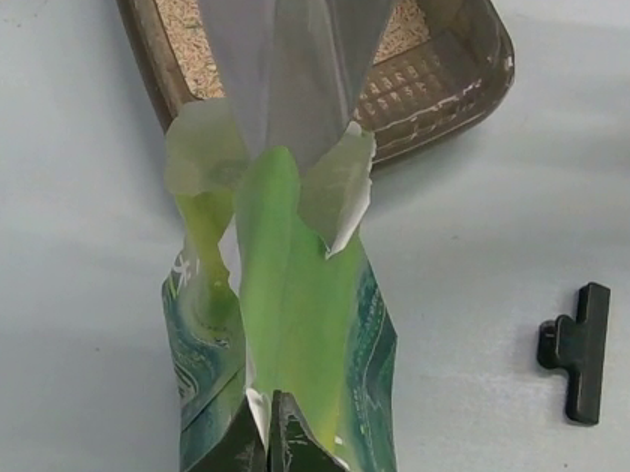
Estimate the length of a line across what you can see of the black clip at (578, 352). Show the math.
Real size ≈ 4.4 cm
Opposite edges: (539, 349), (603, 354)
Apparent size = √((603 - 539)² + (354 - 349)²) = 64 px
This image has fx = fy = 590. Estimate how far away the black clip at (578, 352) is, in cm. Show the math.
Distance = focal length · real size / apparent size = 590 · 4.4 / 64 = 40.6 cm
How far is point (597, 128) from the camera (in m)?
0.468
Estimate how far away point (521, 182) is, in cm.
45.9
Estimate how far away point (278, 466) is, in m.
0.095
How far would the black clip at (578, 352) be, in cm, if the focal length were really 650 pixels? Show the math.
Distance = focal length · real size / apparent size = 650 · 4.4 / 64 = 44.7 cm
